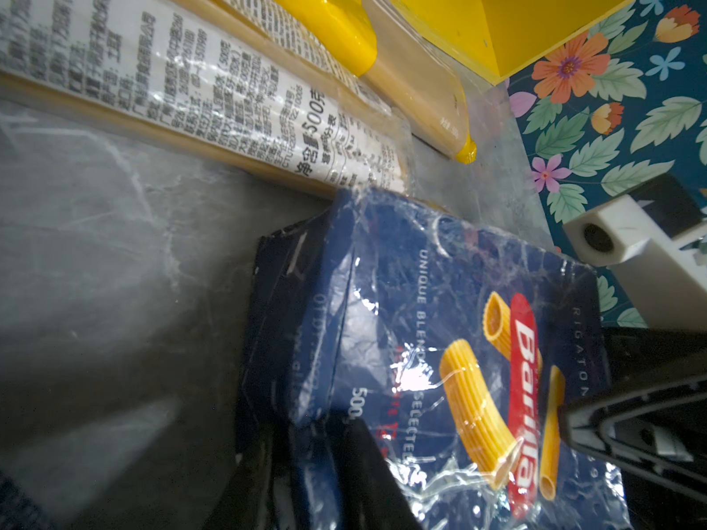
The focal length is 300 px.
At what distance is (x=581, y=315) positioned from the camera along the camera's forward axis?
17.5 centimetres

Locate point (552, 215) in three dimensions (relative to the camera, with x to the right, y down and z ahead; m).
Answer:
(0.327, -0.078, 0.547)

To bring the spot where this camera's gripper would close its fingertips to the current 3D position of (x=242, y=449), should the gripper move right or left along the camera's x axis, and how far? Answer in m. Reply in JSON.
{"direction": "left", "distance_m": 0.024}

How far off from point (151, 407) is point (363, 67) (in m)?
0.183

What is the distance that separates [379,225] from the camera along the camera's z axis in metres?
0.098

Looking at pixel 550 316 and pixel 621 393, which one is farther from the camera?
pixel 550 316

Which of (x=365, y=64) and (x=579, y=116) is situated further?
(x=579, y=116)

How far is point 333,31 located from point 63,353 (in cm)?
17.1

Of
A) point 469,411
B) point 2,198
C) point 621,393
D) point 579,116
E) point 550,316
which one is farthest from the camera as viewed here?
point 579,116

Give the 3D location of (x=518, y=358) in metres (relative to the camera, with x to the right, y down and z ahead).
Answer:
(0.068, 0.037, 0.135)

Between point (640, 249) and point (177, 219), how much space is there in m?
0.236

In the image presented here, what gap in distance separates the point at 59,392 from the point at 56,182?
5.6cm

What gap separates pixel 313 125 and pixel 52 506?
14.0 centimetres

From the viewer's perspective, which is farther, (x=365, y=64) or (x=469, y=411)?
(x=365, y=64)

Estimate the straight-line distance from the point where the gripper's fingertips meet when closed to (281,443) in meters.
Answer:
0.017

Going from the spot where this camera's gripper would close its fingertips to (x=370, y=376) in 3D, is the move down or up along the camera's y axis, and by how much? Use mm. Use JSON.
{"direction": "up", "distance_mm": 21}

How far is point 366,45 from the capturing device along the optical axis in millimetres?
166

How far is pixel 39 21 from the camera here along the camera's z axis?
65 millimetres

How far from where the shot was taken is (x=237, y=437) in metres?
0.100

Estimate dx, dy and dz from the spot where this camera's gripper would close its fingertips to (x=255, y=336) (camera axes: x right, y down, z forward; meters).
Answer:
(-0.022, -0.028, 0.010)

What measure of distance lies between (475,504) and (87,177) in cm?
16.2

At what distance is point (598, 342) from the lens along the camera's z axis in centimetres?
18.2

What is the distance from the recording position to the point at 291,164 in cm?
12.0

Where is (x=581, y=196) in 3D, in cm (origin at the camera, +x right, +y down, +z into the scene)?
(35.5, -10.2, 52.5)

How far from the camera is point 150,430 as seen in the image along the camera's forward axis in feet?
0.276

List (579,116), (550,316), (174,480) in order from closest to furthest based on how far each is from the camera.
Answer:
(174,480), (550,316), (579,116)

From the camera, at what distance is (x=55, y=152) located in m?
0.076
